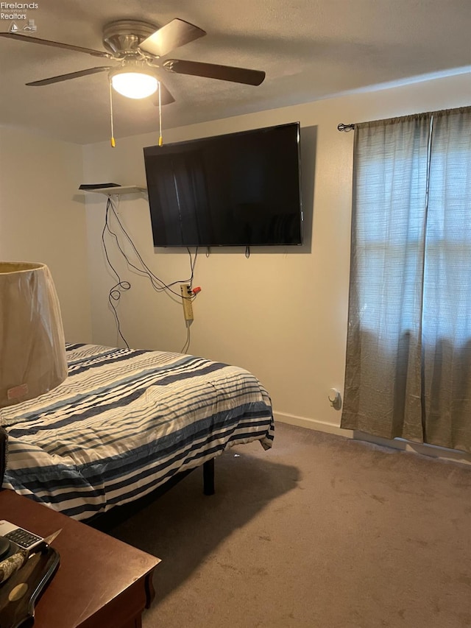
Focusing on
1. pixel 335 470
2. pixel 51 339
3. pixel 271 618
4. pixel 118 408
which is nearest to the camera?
pixel 51 339

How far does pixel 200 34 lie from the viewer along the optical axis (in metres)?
1.76

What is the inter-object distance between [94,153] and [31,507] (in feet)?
13.0

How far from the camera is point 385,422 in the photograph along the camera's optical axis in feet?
10.2

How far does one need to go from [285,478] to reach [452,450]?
113 cm

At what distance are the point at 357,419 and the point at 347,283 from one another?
959mm

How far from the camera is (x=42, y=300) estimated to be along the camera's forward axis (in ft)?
3.31

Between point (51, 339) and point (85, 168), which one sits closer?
point (51, 339)

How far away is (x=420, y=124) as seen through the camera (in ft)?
9.29

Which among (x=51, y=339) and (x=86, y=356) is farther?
(x=86, y=356)

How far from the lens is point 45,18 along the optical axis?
2.02 metres

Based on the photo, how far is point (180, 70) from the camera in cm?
214

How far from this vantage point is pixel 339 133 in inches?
127

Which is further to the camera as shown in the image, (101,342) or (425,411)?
(101,342)

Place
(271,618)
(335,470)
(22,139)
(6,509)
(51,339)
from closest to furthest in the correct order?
1. (51,339)
2. (6,509)
3. (271,618)
4. (335,470)
5. (22,139)

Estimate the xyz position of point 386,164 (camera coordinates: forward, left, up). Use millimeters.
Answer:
(2979, -964, 952)

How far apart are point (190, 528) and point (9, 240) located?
296cm

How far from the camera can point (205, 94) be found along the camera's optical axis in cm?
309

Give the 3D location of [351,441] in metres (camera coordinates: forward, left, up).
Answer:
(3.37, -0.83, -0.92)

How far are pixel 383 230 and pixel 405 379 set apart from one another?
984 millimetres

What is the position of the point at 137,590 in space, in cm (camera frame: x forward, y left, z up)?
(102, 21, -60)

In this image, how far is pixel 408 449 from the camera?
318cm

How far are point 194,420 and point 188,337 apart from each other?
79.5 inches
